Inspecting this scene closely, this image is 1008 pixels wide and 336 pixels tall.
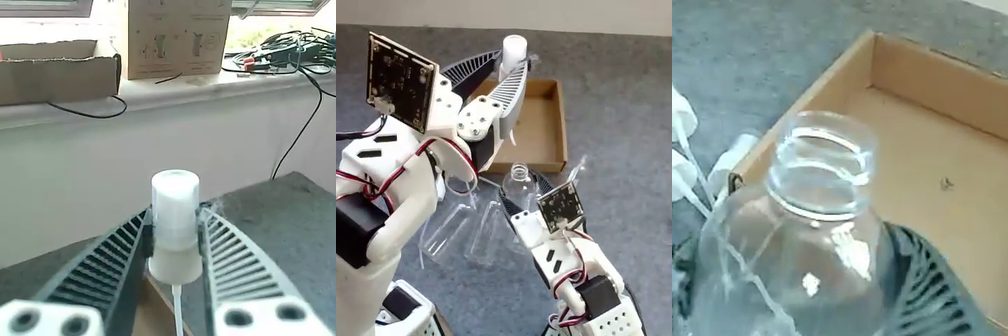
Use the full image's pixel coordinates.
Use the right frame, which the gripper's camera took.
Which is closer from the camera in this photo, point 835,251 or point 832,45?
point 835,251

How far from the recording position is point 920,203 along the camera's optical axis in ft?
0.966

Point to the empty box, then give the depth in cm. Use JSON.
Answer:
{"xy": [975, 176], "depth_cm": 31.3}

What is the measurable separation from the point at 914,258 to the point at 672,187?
0.180 meters

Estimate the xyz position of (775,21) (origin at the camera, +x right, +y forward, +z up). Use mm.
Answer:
(-49, 403, 112)

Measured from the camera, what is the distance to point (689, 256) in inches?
4.28

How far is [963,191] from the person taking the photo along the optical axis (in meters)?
0.304

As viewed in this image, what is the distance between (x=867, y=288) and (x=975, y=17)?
1.260 feet

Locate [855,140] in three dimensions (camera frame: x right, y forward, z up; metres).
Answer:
(0.003, 0.114, 0.006)

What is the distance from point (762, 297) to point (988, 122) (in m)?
0.255

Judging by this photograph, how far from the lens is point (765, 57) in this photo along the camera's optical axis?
1.212ft

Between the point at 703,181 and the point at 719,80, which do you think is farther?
the point at 719,80

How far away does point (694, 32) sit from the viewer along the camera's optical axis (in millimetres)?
379

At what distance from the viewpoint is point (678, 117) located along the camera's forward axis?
0.961ft

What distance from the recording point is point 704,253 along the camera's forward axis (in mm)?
110

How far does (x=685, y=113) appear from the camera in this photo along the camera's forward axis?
29.4 centimetres

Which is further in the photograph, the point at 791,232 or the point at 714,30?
the point at 714,30

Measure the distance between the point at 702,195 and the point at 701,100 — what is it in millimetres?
78
